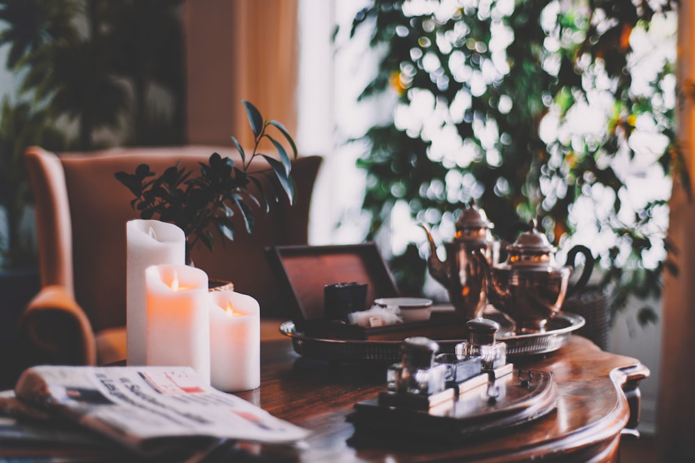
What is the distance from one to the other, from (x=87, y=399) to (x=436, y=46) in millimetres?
1779

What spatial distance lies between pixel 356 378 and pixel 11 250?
7.41 feet

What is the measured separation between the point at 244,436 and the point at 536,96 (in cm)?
193

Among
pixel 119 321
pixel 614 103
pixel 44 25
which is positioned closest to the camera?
pixel 119 321

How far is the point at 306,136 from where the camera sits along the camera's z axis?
311cm

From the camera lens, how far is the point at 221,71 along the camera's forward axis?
3.25 metres

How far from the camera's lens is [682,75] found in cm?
237

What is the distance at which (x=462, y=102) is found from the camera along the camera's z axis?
2.54 metres

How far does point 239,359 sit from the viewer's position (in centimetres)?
96

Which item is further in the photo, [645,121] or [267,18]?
[267,18]

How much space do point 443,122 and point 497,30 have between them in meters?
0.54

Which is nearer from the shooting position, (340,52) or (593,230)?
(593,230)

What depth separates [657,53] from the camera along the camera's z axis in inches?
103

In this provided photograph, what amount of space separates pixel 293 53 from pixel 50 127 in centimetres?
113

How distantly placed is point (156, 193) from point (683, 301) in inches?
79.8

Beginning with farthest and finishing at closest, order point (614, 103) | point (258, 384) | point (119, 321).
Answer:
point (614, 103) > point (119, 321) > point (258, 384)

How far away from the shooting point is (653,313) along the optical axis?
229 cm

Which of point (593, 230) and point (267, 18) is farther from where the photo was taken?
point (267, 18)

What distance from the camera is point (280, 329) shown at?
4.06 ft

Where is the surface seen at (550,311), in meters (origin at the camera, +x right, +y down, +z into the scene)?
(0.37, 0.14, 1.21)

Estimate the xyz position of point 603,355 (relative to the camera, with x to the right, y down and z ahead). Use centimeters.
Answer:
(47, 23, 122)

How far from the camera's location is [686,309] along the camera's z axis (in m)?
2.40

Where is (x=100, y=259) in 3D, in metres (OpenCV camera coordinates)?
(-0.77, 0.09, 2.08)
